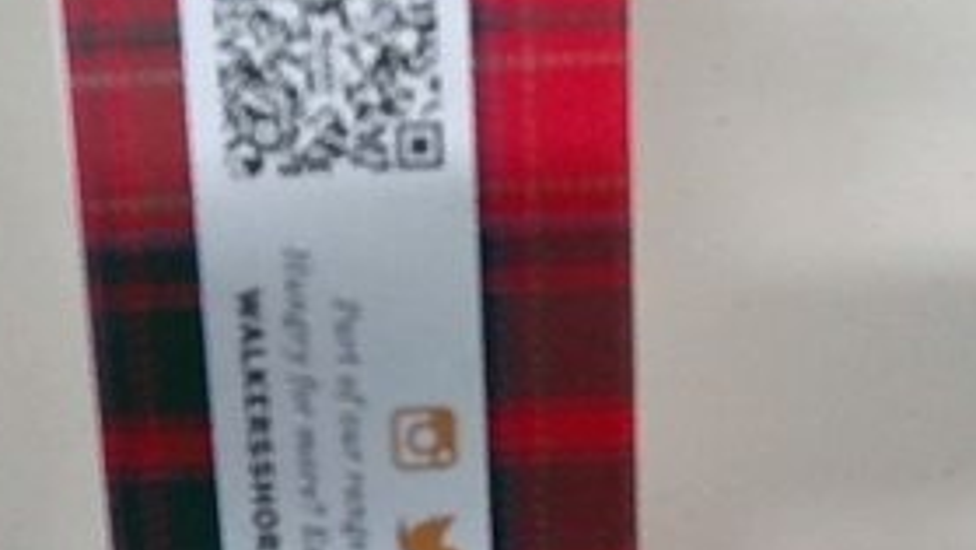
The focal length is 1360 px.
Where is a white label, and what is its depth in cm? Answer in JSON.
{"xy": [330, 376], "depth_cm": 10.3}
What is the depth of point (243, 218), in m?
0.100
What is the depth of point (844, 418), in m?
0.184
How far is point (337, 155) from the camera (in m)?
0.099
